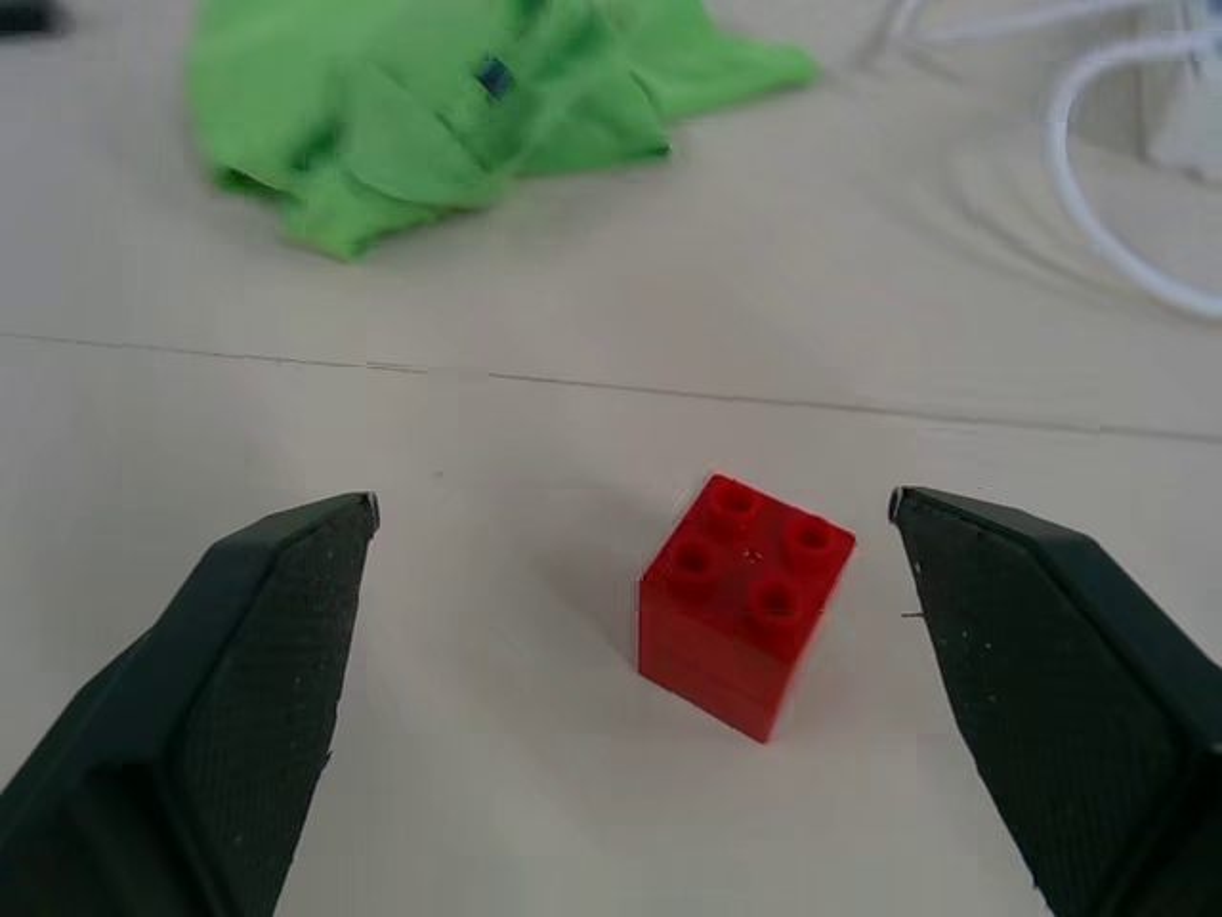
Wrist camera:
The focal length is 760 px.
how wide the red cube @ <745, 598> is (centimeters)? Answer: 3 centimeters
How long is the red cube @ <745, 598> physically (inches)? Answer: It's 2 inches long.
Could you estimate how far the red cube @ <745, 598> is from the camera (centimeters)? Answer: Approximately 14 centimeters.
